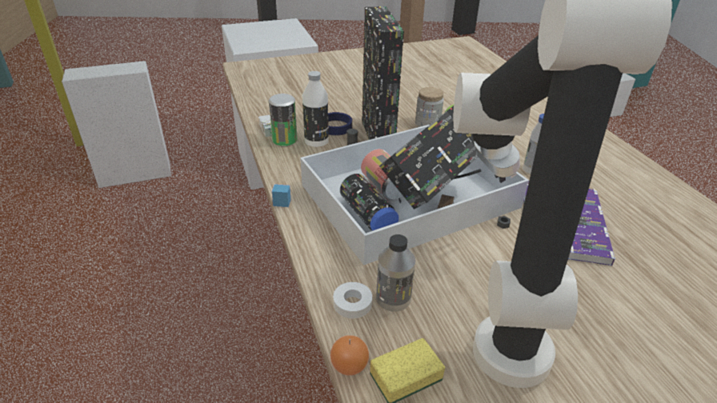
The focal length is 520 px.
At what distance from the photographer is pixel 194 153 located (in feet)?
8.655

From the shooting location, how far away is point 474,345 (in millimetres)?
832

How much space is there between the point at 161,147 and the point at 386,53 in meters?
1.546

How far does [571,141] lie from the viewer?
0.590 m

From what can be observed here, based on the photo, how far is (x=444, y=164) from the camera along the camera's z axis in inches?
40.97

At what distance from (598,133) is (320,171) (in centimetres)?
71.7

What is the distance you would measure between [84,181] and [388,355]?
212.8 centimetres

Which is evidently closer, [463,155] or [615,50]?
[615,50]

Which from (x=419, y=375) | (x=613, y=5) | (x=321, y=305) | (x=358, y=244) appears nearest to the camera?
(x=613, y=5)

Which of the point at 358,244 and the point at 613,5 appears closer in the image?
the point at 613,5

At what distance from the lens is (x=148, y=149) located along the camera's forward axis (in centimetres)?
235.5

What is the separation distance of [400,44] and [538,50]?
593mm

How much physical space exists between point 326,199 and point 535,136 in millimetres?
517

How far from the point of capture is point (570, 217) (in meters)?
0.642

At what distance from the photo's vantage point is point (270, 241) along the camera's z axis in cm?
211.5

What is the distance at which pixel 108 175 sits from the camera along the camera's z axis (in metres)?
2.362

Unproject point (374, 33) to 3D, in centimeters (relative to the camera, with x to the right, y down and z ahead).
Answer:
(3.6, -38.7, 119.2)

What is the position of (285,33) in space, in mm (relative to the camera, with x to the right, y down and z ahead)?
(-311, -715, 2201)

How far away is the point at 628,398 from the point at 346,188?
24.93 inches

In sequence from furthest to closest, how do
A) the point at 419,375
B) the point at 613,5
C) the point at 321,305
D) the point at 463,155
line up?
the point at 463,155, the point at 321,305, the point at 419,375, the point at 613,5

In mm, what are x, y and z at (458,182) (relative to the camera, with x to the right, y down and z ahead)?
(235, -44, 1222)

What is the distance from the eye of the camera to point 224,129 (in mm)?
2848
